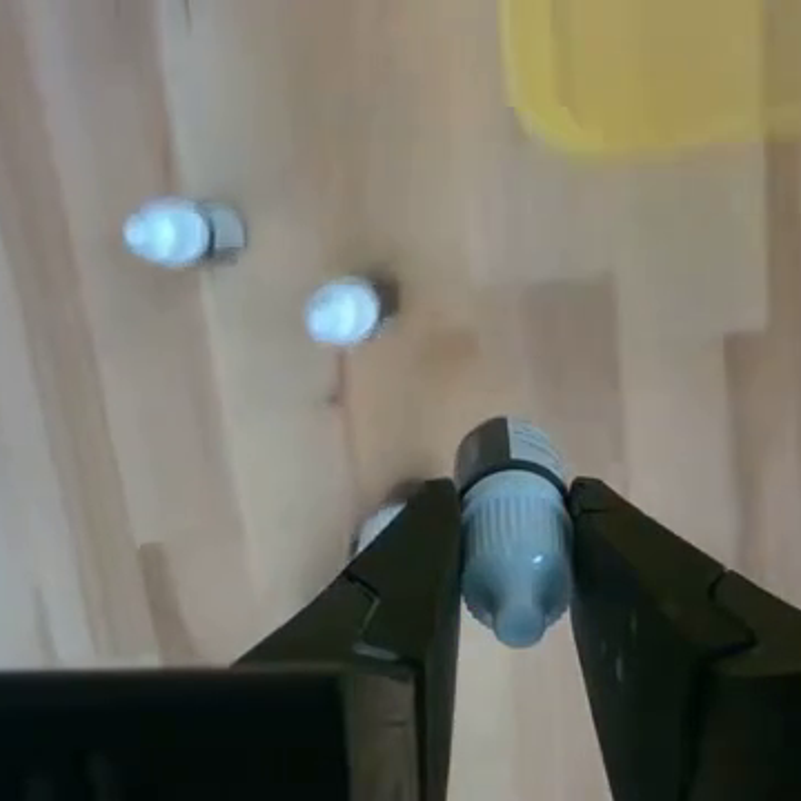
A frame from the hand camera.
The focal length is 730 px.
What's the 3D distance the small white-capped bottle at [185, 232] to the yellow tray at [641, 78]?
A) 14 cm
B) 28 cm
A
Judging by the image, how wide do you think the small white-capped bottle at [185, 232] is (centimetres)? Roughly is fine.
2 cm.
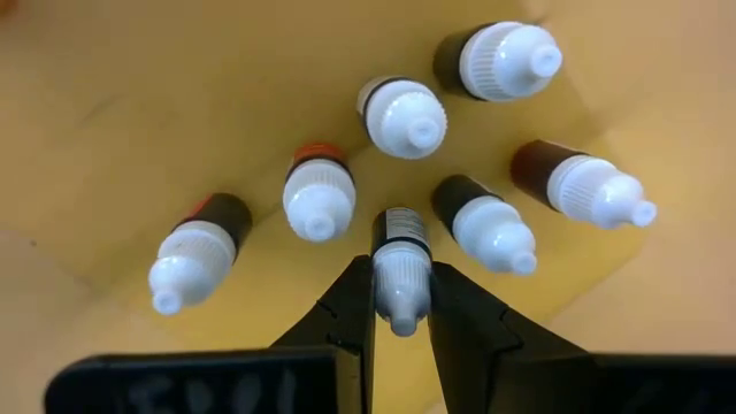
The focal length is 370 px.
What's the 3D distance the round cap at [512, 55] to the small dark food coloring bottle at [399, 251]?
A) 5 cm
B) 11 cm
A
